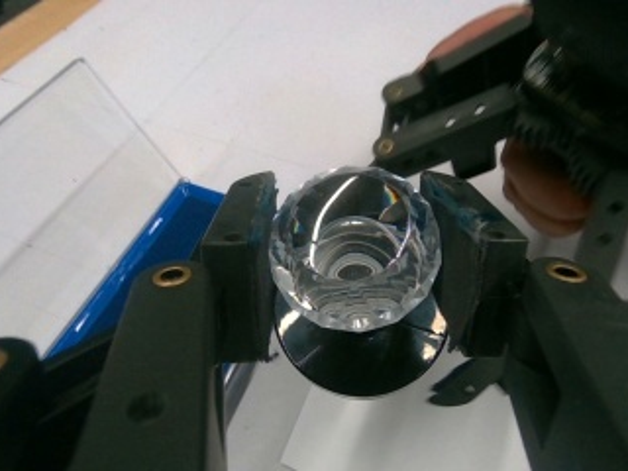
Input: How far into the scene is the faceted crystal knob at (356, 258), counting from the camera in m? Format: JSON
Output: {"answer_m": 0.095}
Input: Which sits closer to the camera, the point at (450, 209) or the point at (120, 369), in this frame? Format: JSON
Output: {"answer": "point at (120, 369)"}
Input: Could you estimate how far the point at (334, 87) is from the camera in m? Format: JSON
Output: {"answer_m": 0.336}
